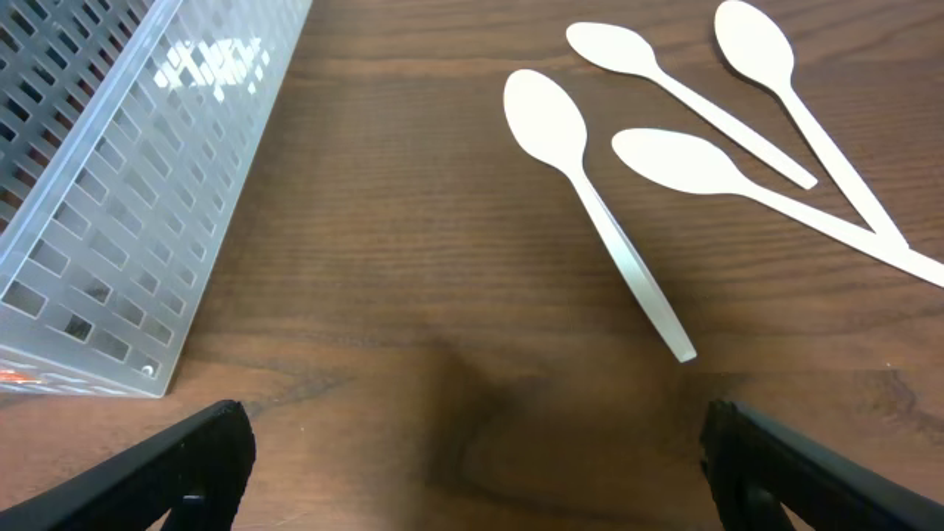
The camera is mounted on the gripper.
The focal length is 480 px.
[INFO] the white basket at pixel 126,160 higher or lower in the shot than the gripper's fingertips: higher
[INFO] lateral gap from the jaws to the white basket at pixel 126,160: 12.4 centimeters to the left
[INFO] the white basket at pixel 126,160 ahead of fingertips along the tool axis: 9.8 centimeters
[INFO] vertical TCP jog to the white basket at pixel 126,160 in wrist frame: 3.4 centimeters up
